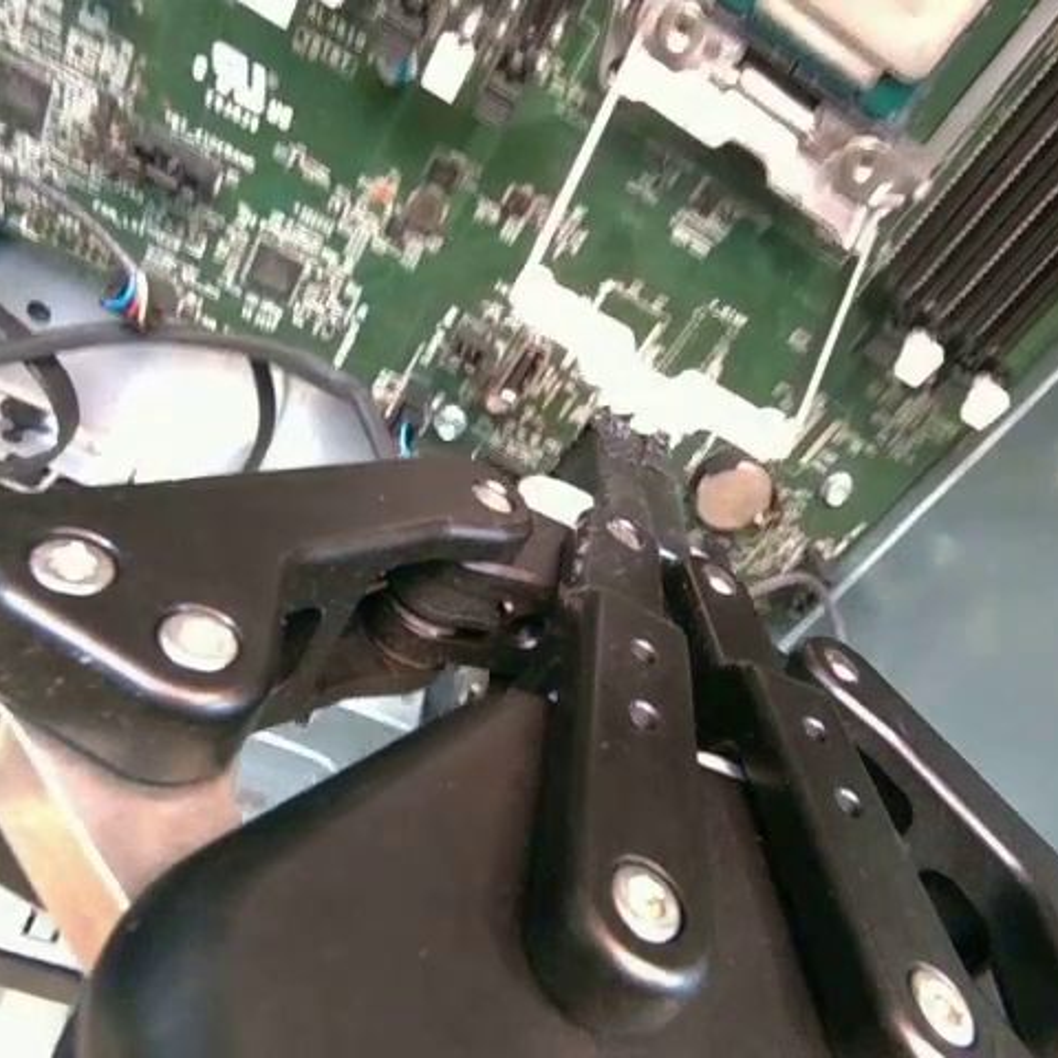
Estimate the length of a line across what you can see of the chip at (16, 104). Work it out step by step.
Actual span ≈ 1.3 cm
Endpoints: (9, 128), (27, 69)
Apparent span = √((27 - 9)² + (128 - 69)²) = 62 px
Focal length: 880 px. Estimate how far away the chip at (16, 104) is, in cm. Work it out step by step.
Distance = focal length × actual span / apparent span = 880 × 1.3 / 62 = 18.5 cm
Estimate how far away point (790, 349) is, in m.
0.206
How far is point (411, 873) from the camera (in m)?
0.062
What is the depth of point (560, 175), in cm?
18.4
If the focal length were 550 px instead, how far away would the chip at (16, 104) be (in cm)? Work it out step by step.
Distance = focal length × actual span / apparent span = 550 × 1.3 / 62 = 11.5 cm
